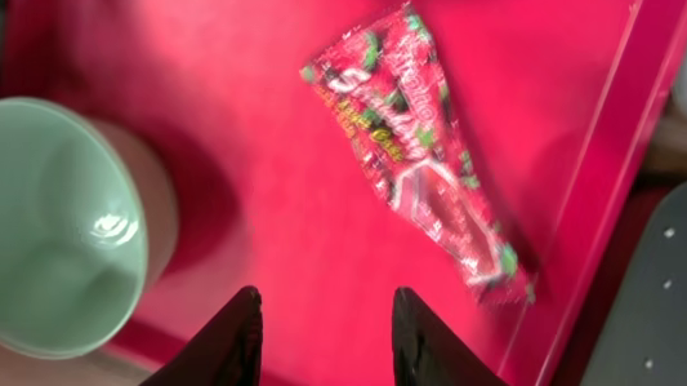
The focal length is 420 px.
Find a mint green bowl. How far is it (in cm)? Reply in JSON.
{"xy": [36, 212], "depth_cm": 23.1}
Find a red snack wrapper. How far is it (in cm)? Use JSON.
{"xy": [374, 75], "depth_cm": 18.4}
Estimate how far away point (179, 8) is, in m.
0.210
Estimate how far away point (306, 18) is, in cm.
19.7
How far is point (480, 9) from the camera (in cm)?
18.1
